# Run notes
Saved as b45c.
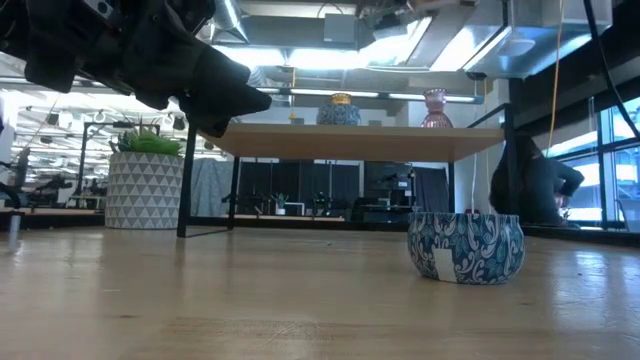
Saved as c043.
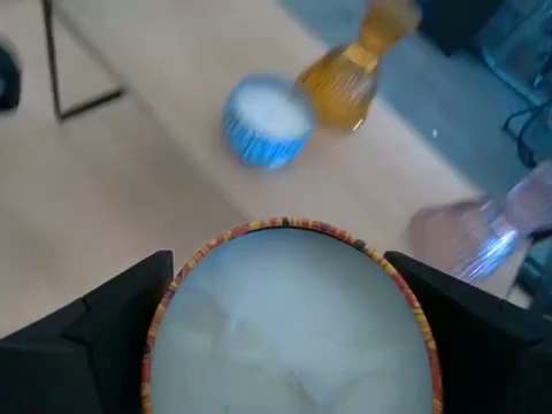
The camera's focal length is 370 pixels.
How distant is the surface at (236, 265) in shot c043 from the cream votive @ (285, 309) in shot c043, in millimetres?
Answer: 14 millimetres or so.
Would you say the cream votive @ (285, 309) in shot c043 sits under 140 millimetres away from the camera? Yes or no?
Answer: yes
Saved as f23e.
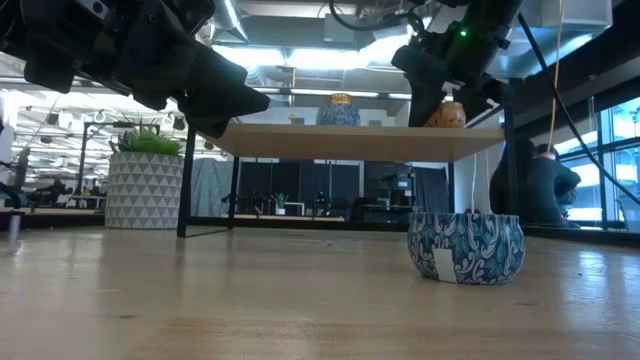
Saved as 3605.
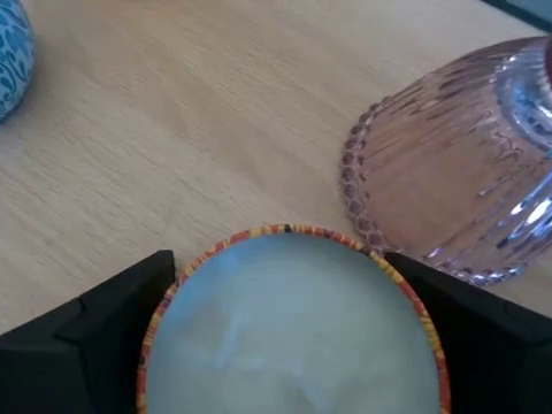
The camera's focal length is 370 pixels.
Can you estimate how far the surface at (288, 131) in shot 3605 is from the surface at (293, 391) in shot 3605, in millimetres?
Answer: ~86 millimetres
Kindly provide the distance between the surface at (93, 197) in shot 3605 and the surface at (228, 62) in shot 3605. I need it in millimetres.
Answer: 69 millimetres or so.
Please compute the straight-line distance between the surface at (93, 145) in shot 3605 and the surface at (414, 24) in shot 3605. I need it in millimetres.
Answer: The distance is about 132 millimetres.
